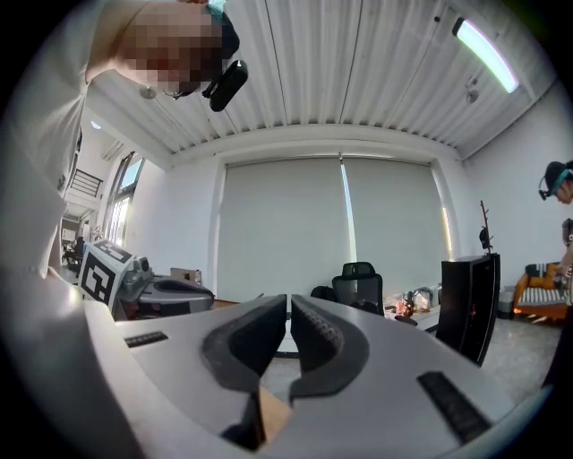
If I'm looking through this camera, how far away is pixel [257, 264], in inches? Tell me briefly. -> Pixel [257, 264] sits 67.0 in from the camera.
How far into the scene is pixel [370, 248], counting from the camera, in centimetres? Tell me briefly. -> The camera sees pixel [370, 248] at a depth of 158.0 cm.
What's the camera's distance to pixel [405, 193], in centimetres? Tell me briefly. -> Pixel [405, 193] appears at a camera distance of 164.4 cm.
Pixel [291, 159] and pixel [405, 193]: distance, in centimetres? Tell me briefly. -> In the real scene, pixel [291, 159] and pixel [405, 193] are separated by 182.5 cm, point to point.
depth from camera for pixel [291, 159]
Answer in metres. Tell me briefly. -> The z-distance from the camera to pixel [291, 159] is 1.931 m.
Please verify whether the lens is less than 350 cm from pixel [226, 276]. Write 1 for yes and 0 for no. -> 1
